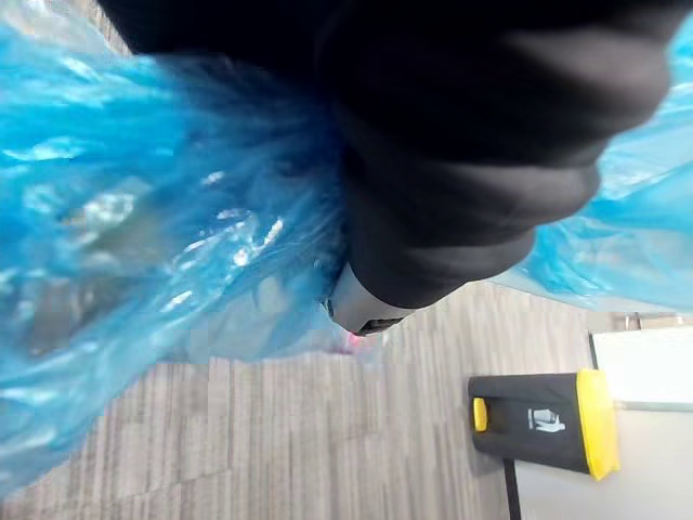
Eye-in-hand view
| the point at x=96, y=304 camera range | 10.1 centimeters |
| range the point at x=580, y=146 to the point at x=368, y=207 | 4.2 centimeters |
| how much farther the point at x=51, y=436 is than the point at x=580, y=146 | 6.3 centimeters |
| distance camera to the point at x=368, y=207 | 7.8 centimeters |
